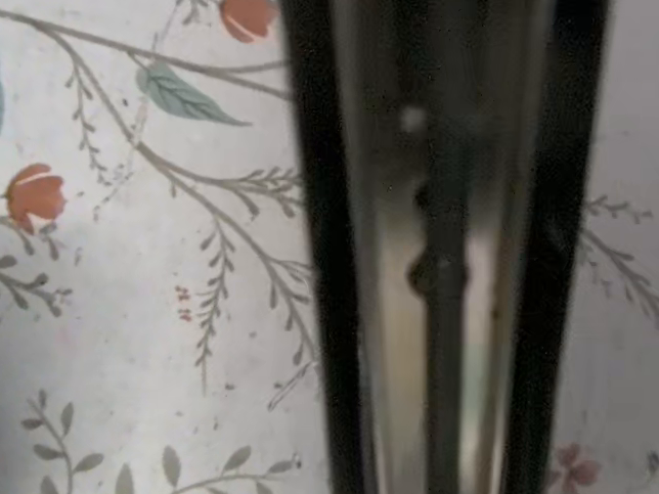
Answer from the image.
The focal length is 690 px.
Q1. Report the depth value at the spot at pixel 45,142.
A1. 0.145 metres

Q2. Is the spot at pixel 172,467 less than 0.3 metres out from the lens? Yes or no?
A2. yes

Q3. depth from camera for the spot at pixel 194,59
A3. 0.141 metres

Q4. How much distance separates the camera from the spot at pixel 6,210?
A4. 0.146 metres

